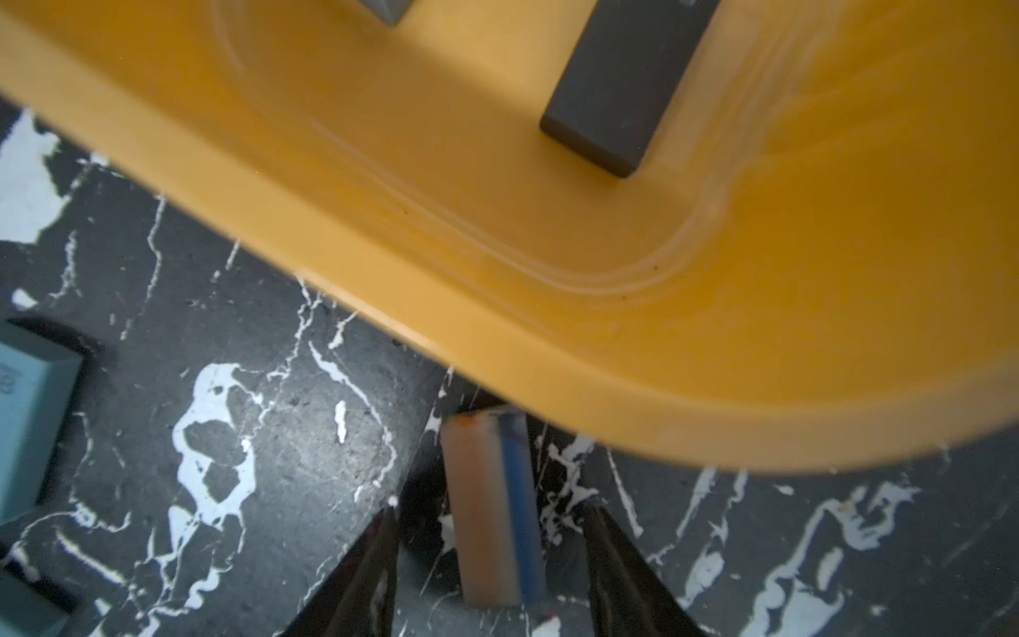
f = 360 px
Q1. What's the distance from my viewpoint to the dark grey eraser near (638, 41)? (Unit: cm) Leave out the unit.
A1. 8

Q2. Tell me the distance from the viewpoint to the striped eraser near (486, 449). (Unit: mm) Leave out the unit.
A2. 84

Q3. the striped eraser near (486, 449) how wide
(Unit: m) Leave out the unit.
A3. 0.02

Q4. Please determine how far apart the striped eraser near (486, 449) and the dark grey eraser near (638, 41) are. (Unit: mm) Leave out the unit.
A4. 93

